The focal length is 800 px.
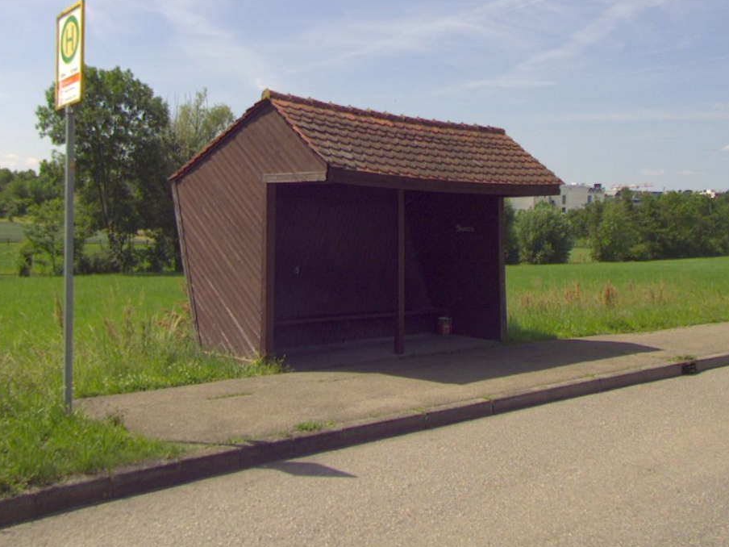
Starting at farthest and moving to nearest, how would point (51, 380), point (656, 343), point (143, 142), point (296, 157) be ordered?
1. point (143, 142)
2. point (656, 343)
3. point (296, 157)
4. point (51, 380)

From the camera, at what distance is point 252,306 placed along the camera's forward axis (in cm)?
932

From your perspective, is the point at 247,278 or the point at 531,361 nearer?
the point at 247,278

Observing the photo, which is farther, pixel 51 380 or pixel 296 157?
pixel 296 157

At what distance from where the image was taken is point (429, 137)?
1057 cm

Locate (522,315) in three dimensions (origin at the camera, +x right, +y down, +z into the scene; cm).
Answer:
(308, 77, 1624)

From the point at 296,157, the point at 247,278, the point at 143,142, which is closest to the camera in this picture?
the point at 296,157

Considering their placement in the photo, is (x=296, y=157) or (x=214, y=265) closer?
(x=296, y=157)

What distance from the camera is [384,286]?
41.8 ft

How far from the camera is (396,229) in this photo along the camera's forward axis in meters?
13.4

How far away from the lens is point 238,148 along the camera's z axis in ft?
31.3

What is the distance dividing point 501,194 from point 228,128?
471cm

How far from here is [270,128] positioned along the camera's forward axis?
9.07m

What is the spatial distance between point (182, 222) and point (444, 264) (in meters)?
4.69

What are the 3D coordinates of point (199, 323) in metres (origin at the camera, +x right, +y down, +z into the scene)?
(-2.10, 0.62, 10.02)

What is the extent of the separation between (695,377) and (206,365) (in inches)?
233

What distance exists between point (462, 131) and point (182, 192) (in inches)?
158

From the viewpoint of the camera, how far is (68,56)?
564cm

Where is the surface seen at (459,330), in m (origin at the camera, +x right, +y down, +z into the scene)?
(1.48, 0.87, 13.01)

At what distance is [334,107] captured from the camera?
9.70m

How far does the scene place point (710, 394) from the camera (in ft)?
29.5

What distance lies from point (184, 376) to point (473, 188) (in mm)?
4374

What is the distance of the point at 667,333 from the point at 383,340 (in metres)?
5.03
